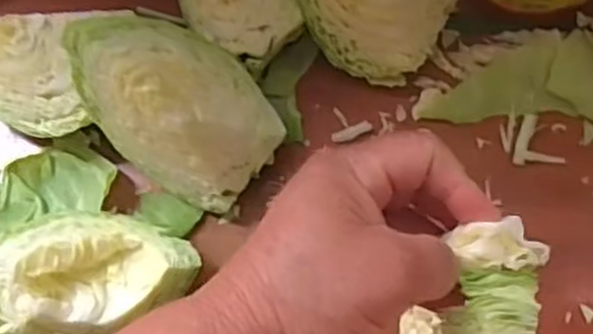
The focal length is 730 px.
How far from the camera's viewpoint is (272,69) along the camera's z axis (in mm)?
532

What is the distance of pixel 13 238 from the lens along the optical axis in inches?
18.36

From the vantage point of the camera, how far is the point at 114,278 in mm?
471

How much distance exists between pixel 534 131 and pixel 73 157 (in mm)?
317

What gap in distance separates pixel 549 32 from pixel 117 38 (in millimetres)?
281

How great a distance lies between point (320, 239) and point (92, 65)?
23.7cm

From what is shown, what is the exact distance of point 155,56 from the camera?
0.451 metres

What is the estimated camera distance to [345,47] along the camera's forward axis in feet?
1.630

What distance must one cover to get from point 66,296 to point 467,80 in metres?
0.290

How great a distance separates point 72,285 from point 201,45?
16.7 cm

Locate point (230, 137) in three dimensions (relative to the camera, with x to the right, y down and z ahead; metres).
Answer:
(-0.039, -0.019, 0.469)

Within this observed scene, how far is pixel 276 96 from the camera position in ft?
1.712

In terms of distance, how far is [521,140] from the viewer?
47.9 cm

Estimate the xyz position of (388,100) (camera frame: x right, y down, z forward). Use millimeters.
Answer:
(65, -47, 510)

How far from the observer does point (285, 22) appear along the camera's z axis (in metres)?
0.494

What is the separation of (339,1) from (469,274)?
0.240 metres

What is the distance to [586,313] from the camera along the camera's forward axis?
43.6 centimetres

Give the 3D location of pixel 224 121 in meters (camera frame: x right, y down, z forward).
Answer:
(-0.043, -0.028, 0.463)
